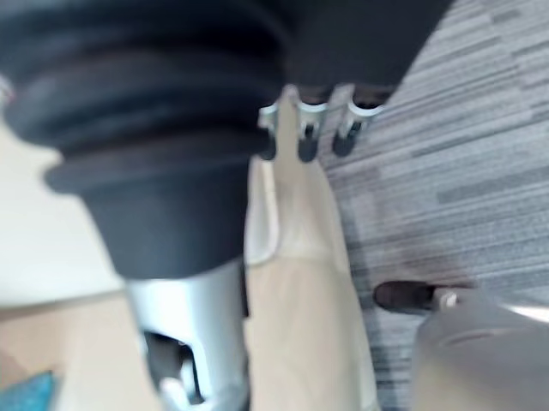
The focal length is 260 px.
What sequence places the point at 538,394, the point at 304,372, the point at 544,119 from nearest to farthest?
1. the point at 538,394
2. the point at 304,372
3. the point at 544,119

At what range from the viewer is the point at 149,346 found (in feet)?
0.212

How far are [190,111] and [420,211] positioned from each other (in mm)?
605

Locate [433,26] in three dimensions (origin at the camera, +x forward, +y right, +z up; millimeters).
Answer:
(64, 41, 47)

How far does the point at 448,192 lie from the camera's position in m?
0.537

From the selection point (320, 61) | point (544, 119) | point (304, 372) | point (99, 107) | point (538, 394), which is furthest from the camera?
point (544, 119)

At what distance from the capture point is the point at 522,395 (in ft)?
0.472

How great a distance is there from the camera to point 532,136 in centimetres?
50.1

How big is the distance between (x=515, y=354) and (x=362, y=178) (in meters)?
0.484

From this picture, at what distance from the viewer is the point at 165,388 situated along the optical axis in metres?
0.062

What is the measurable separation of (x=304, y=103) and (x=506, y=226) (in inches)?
21.92

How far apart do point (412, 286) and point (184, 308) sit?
54.3 cm

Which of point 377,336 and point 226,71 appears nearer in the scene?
point 226,71

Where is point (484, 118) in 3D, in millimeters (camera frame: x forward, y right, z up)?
(545, 456, 205)

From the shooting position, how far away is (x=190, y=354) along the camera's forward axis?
0.062 meters

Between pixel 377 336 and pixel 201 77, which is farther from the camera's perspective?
pixel 377 336

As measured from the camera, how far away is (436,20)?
6.1cm

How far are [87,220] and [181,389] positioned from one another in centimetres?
25.1

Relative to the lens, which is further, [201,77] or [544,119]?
[544,119]

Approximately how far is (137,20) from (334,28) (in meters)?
0.043

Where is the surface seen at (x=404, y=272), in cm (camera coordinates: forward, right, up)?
(53.3, 28.0, -11.8)

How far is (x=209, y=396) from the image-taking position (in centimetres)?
6.2

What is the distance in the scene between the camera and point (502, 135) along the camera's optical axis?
0.523 meters
